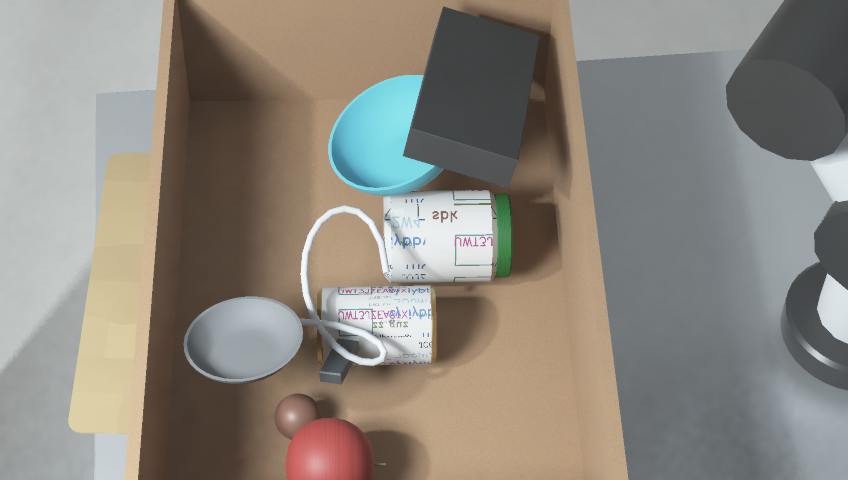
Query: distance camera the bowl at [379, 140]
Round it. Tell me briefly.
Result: Estimated at 6 ft.
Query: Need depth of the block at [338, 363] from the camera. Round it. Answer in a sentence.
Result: That's 5 ft.
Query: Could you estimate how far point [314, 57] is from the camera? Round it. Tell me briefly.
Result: About 6 ft.
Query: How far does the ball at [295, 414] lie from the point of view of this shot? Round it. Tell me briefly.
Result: Somewhere near 5 ft.
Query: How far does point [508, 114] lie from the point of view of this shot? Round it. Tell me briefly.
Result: Looks like 5 ft.
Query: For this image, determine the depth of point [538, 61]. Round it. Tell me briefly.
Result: About 6 ft.
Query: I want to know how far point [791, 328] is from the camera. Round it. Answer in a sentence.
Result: Point [791, 328] sits about 5 ft away.
